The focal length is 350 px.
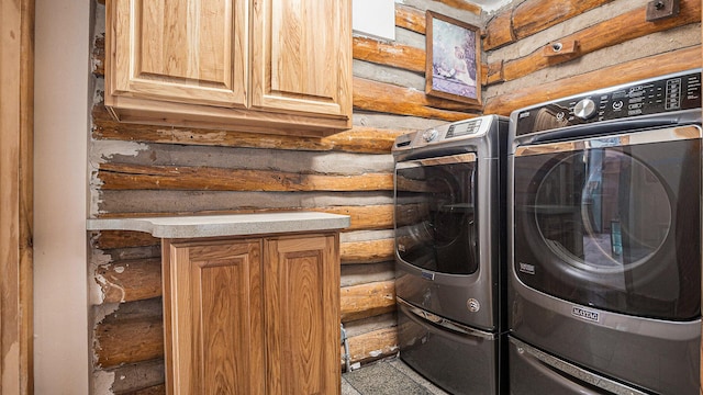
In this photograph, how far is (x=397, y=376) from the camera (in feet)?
6.90

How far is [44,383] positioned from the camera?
1.48 metres

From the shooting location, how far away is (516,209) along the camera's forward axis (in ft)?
5.29

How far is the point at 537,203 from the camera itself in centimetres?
153

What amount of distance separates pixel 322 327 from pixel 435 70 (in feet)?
6.20

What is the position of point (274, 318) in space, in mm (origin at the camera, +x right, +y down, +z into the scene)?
(-317, 497, 1450)

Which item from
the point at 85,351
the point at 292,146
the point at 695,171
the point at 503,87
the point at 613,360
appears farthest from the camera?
the point at 503,87

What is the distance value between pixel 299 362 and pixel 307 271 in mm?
392

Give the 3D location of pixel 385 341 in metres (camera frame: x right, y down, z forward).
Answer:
(0.22, 0.96, 2.34)

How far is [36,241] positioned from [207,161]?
760 mm

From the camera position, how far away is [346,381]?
6.78ft

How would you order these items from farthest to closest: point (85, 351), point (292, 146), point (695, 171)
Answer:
point (292, 146)
point (85, 351)
point (695, 171)

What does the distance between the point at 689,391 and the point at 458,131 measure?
128cm

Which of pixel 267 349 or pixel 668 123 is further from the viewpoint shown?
pixel 267 349

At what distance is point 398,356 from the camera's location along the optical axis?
2.36 metres

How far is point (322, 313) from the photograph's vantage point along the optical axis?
1.56 meters

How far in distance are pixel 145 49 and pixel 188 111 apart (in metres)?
0.26

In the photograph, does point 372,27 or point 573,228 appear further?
point 372,27

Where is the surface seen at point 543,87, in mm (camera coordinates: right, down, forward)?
(1275, -735, 2355)

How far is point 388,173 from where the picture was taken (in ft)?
7.79

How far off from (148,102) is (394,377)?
1917mm

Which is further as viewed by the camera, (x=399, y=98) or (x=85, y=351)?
(x=399, y=98)

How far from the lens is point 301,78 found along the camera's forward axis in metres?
1.66
